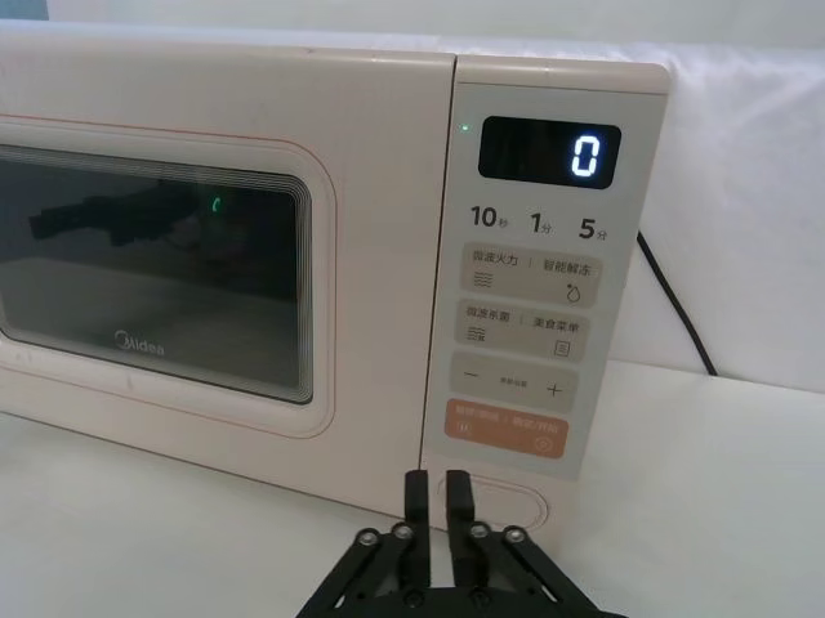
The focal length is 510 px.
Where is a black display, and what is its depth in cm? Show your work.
Location: (522, 148)
Edges: (481, 145), (616, 158)
Apparent span = √((616 - 481)² + (158 - 145)²) = 136 px
Real span ≈ 5.2 cm
Distance = focal length · real span / apparent span = 510 · 5.2 / 136 = 19.5 cm
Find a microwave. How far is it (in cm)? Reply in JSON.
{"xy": [319, 271], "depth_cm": 25.0}
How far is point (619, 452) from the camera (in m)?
0.389
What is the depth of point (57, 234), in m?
0.291
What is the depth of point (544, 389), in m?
0.237
